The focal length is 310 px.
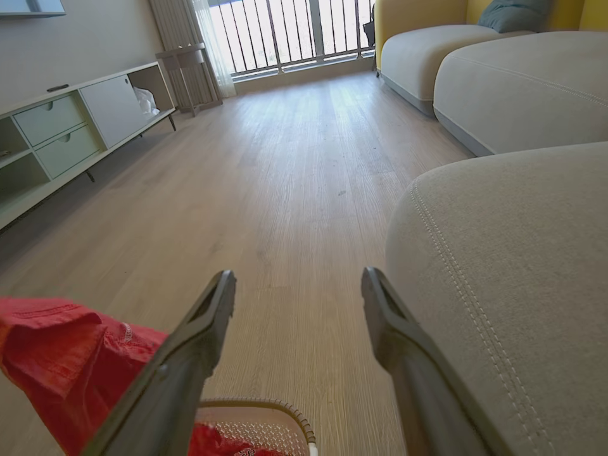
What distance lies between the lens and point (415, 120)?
1645 mm

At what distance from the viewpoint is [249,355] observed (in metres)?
0.66

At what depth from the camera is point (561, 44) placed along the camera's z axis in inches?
34.88

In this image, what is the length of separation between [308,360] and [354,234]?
42.1 cm

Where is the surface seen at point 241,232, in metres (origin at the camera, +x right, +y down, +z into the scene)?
(-0.211, 0.015, 1.064)

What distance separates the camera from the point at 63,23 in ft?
6.02

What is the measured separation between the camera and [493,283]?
10.37 inches

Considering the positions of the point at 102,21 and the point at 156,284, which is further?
the point at 102,21

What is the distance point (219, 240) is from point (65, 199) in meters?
1.21

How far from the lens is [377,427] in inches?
20.10

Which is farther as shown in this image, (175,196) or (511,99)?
(175,196)

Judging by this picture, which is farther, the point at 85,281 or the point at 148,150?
the point at 148,150

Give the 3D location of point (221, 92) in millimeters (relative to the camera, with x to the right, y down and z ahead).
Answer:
(-833, -1373, 3139)

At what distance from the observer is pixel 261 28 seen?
311.7cm

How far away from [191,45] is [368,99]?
1.67 metres

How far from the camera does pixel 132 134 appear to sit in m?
1.89

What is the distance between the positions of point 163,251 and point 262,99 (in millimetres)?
2228

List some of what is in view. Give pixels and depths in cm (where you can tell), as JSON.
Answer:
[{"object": "low cabinet", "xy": [16, 146], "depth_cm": 123.4}, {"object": "railed window", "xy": [296, 31]}, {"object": "held garment", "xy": [49, 348]}, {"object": "sofa", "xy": [523, 83], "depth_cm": 81.2}]
